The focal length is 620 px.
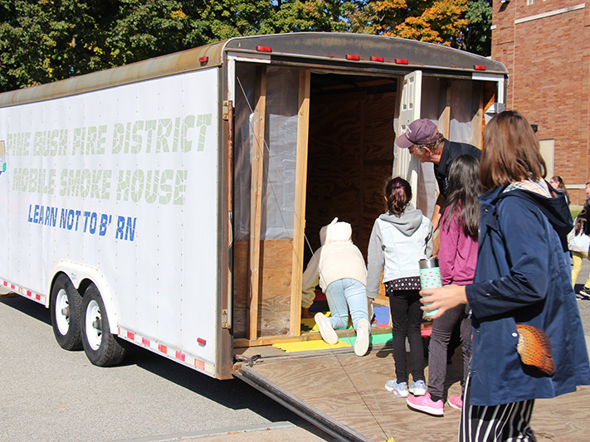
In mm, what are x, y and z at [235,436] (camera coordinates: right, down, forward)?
(-468, 1692, 4870)

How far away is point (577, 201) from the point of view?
73.8 feet

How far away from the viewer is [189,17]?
20452 millimetres

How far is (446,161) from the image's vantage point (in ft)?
16.8

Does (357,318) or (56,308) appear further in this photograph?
(56,308)

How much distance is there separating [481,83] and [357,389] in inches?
144

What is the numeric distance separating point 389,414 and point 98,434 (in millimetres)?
2357

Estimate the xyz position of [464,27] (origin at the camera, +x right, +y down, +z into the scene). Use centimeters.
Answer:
(791, -903, 2878)

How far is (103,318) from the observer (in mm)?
6480

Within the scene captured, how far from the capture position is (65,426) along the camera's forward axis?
5.15 meters

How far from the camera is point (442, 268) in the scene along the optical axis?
4.60 m

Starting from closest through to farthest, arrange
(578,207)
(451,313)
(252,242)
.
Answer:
(451,313)
(252,242)
(578,207)

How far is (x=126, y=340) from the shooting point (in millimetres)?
6185

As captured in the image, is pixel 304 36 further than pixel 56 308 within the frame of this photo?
No

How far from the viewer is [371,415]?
13.9 feet

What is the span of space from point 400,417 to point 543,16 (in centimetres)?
2257

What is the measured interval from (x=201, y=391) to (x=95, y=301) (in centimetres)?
157

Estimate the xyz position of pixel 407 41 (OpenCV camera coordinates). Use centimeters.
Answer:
(105, -168, 577)

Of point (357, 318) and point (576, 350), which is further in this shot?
point (357, 318)

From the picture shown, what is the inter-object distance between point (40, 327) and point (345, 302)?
472cm

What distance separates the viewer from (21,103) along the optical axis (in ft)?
27.0

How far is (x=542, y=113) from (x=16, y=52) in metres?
18.1

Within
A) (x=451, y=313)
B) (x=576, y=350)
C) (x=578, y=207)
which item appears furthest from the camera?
(x=578, y=207)
